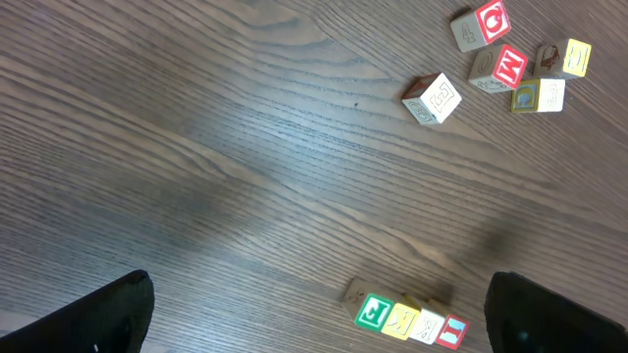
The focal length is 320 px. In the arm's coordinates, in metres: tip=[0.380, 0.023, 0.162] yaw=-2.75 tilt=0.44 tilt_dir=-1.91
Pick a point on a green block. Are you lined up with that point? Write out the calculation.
Green block: pixel (376, 309)
Where the gripper would land: (251, 192)
Gap right in the image ≈ 0.100 m
Gap up in the image ≈ -0.101 m
Image right, in the arm's axes = (cos(yaw), sin(yaw)) = (cos(-2.75), sin(-2.75)) = (-0.924, -0.382)
Image up, in the arm's axes = (-sin(yaw), cos(yaw)) = (0.382, -0.924)
Move = gap right × image right + gap up × image up = 0.100 × (-0.924, -0.382) + (-0.101) × (0.382, -0.924) = (-0.131, 0.055) m
New position = tip + move = (0.380, 0.023) + (-0.131, 0.055) = (0.249, 0.078) m
Length of the move = √((-0.131)² + 0.055²) = 0.142 m
Lined up (within 0.02 m)? 0.142 ≥ 0.02, so no
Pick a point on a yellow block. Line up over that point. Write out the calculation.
Yellow block: pixel (399, 324)
Where the gripper would land: (251, 192)
Gap right in the image ≈ 0.124 m
Gap up in the image ≈ -0.119 m
Image right, in the arm's axes = (cos(yaw), sin(yaw)) = (cos(-2.75), sin(-2.75)) = (-0.924, -0.382)
Image up, in the arm's axes = (-sin(yaw), cos(yaw)) = (0.382, -0.924)
Move = gap right × image right + gap up × image up = 0.124 × (-0.924, -0.382) + (-0.119) × (0.382, -0.924) = (-0.160, 0.063) m
New position = tip + move = (0.380, 0.023) + (-0.160, 0.063) = (0.220, 0.086) m
Length of the move = √((-0.160)² + 0.063²) = 0.172 m
Already lined up (within 0.02 m)? 0.172 ≥ 0.02, so no
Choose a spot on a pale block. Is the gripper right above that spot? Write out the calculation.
Pale block: pixel (497, 70)
Where the gripper would land: (251, 192)
Gap right in the image ≈ 0.208 m
Gap up in the image ≈ 0.103 m
Image right, in the arm's axes = (cos(yaw), sin(yaw)) = (cos(-2.75), sin(-2.75)) = (-0.924, -0.382)
Image up, in the arm's axes = (-sin(yaw), cos(yaw)) = (0.382, -0.924)
Move = gap right × image right + gap up × image up = 0.208 × (-0.924, -0.382) + 0.103 × (0.382, -0.924) = (-0.153, -0.175) m
New position = tip + move = (0.380, 0.023) + (-0.153, -0.175) = (0.227, -0.152) m
Length of the move = √((-0.153)² + (-0.175)²) = 0.232 m
Lined up (within 0.02 m)? 0.232 ≥ 0.02, so no
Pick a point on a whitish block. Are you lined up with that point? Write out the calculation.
Whitish block: pixel (433, 98)
Where the gripper would land: (251, 192)
Gap right in the image ≈ 0.144 m
Gap up in the image ≈ 0.077 m
Image right, in the arm's axes = (cos(yaw), sin(yaw)) = (cos(-2.75), sin(-2.75)) = (-0.924, -0.382)
Image up, in the arm's axes = (-sin(yaw), cos(yaw)) = (0.382, -0.924)
Move = gap right × image right + gap up × image up = 0.144 × (-0.924, -0.382) + 0.077 × (0.382, -0.924) = (-0.104, -0.126) m
New position = tip + move = (0.380, 0.023) + (-0.104, -0.126) = (0.276, -0.103) m
Length of the move = √((-0.104)² + (-0.126)²) = 0.163 m
Lined up (within 0.02 m)? 0.163 ≥ 0.02, so no
